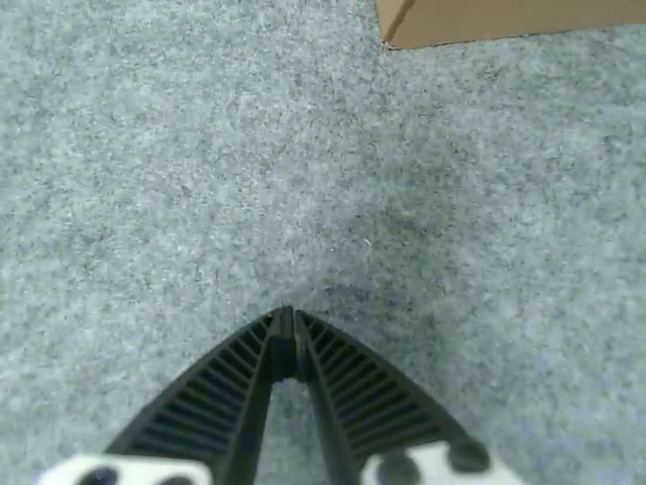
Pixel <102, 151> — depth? around 12.5 centimeters
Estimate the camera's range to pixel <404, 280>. around 12.9 centimeters
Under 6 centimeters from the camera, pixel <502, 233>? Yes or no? no
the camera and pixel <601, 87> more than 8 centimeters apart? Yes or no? yes
